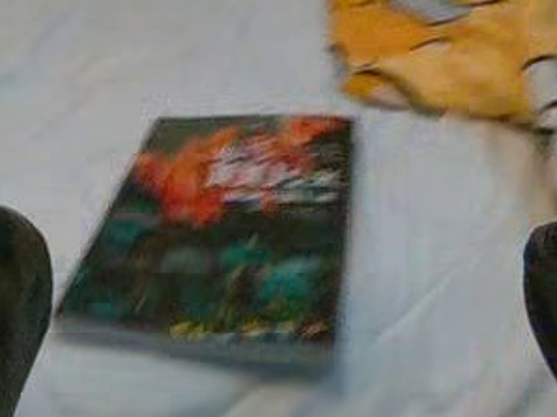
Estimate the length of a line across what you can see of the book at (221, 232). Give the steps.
True size ≈ 13.4 cm
Edge pixels: (105, 216), (344, 250)
Apparent size = sqrt((344 - 105)^2 + (250 - 216)^2) = 241 px
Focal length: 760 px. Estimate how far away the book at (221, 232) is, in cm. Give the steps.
Depth = focal length * true size / apparent size = 760 * 13.4 / 241 = 42.3 cm
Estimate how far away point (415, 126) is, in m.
0.51
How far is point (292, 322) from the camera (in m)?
0.35
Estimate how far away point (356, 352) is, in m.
0.36
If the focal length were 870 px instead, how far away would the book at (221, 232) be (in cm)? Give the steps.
Depth = focal length * true size / apparent size = 870 * 13.4 / 241 = 48.4 cm
